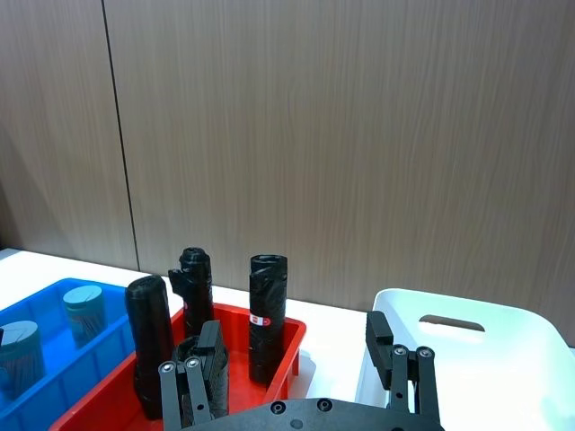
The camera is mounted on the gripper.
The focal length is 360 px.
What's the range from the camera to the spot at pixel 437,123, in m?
0.493 m

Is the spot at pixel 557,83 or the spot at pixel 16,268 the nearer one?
The spot at pixel 557,83

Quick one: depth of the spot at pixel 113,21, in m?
0.589 m

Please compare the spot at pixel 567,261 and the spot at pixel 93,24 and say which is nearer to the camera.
The spot at pixel 567,261

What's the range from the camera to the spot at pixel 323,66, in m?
0.517 m

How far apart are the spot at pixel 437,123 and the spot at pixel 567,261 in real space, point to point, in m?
0.268 m

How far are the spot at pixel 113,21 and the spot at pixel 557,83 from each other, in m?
0.667 m

